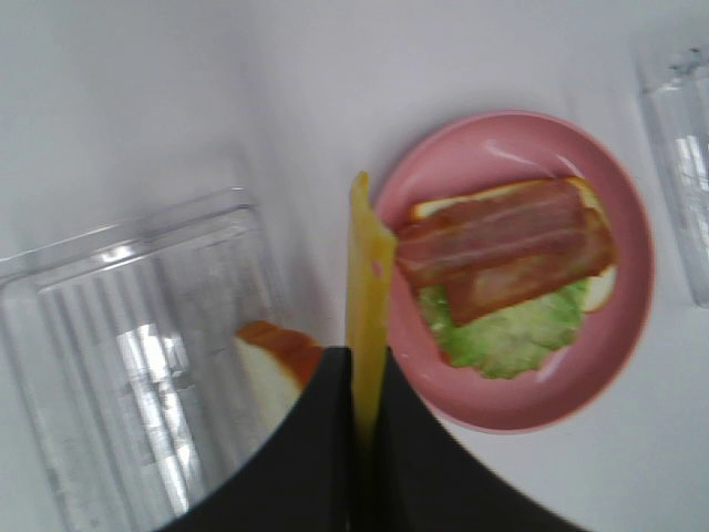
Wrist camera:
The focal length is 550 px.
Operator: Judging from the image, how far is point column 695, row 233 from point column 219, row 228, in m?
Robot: 0.358 metres.
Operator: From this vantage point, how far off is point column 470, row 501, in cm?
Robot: 6.4 centimetres.
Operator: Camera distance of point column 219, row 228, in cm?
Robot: 34.0 centimetres.
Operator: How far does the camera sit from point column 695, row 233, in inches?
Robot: 16.8 inches.
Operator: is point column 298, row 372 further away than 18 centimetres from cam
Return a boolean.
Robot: True
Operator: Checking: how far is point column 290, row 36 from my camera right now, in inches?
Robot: 14.0 inches.
